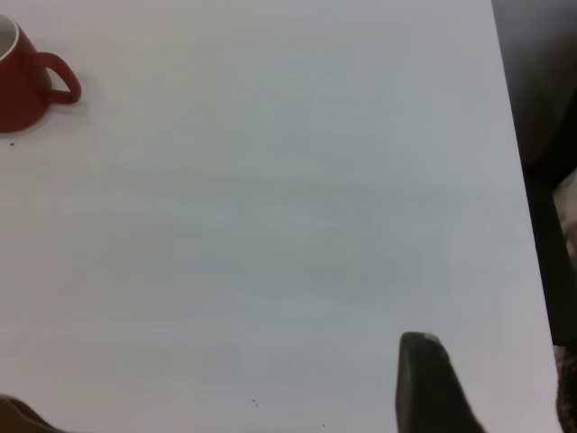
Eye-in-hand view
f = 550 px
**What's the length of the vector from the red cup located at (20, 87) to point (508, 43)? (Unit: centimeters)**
78.8 centimeters

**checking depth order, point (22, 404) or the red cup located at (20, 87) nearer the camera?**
point (22, 404)

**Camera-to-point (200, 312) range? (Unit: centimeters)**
48.1 centimeters

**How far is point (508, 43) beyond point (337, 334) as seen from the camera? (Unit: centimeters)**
47.5 centimeters

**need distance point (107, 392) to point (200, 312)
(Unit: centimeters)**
9.7 centimeters

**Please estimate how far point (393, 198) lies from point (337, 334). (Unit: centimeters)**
14.9 centimeters

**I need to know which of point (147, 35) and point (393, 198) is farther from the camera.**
point (147, 35)

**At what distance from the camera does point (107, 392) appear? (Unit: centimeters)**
44.7 centimeters

